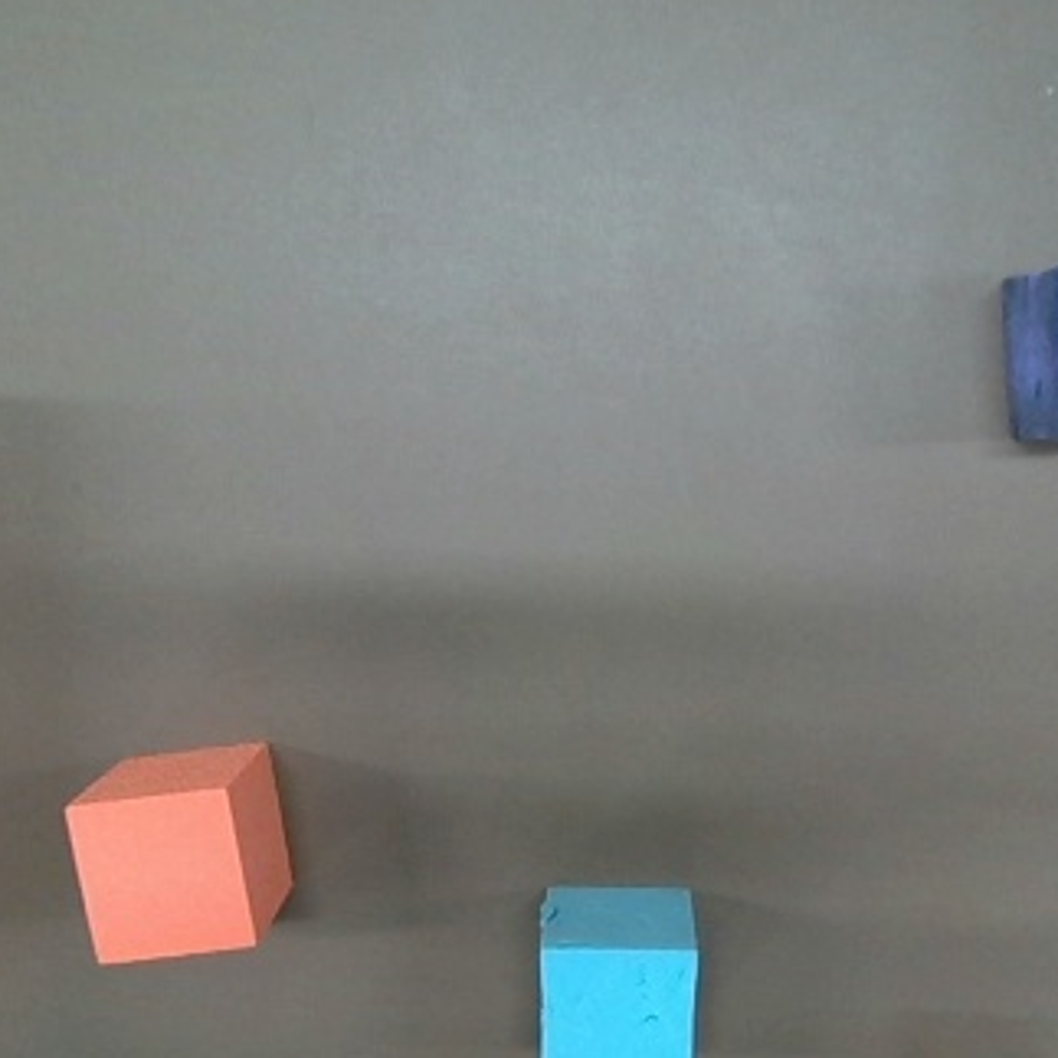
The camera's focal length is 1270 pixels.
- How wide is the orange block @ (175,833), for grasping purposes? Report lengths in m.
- It measures about 0.074 meters.
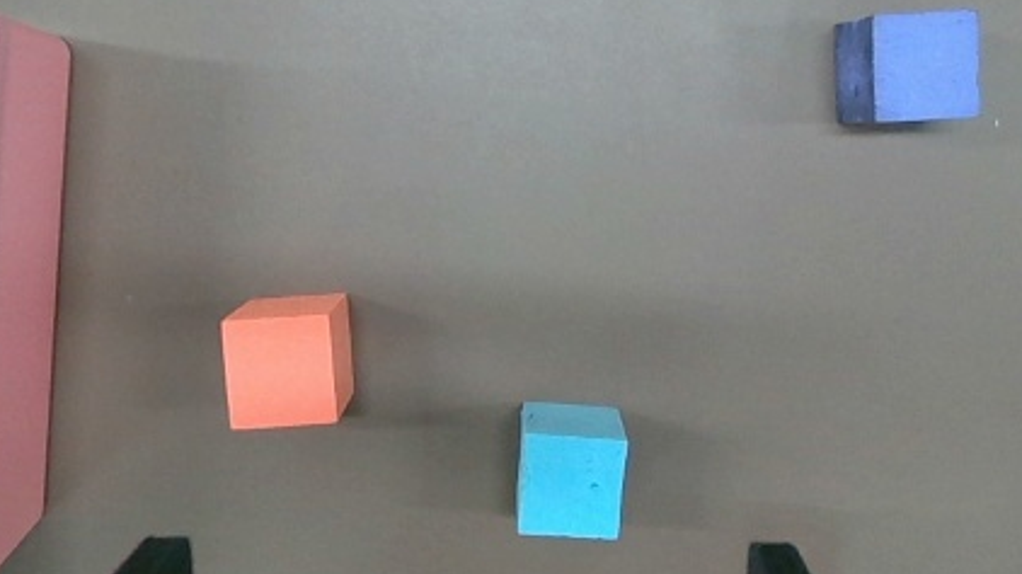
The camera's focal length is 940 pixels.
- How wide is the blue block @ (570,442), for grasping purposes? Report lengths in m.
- It measures about 0.059 meters.
